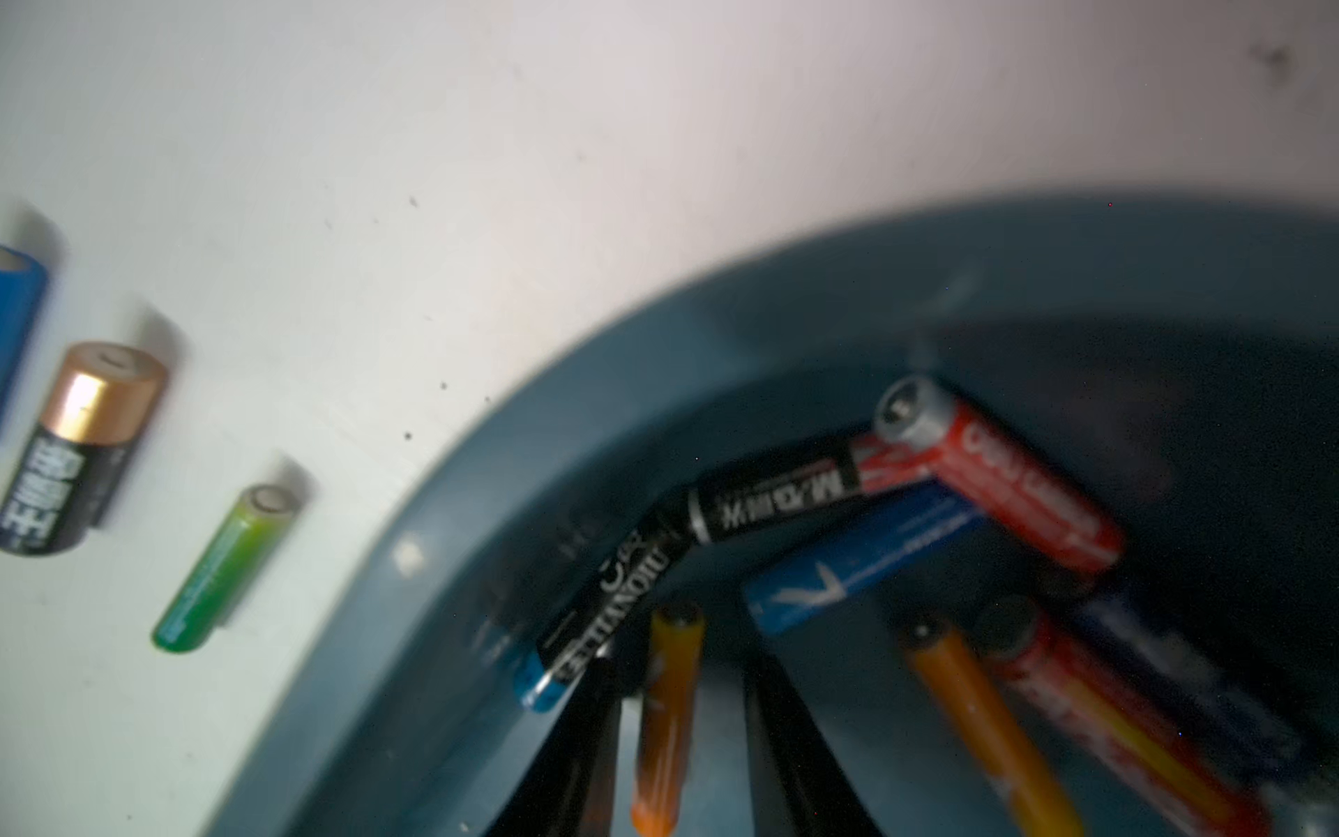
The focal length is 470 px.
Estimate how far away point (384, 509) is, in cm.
9.7
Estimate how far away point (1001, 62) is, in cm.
7.4
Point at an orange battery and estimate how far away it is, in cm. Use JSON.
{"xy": [941, 658], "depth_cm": 8.0}
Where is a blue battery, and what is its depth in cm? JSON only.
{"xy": [862, 553], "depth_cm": 8.2}
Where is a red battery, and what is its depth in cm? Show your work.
Pixel: (946, 437)
Opposite edges: (879, 403), (1123, 548)
Size in the image = sqrt((1123 - 879)^2 + (548 - 403)^2) = 284 px
True size: about 4.3 cm
Distance = focal length * true size / size in the image = 470 * 4.3 / 284 = 7.1 cm
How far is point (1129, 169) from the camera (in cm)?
7.4
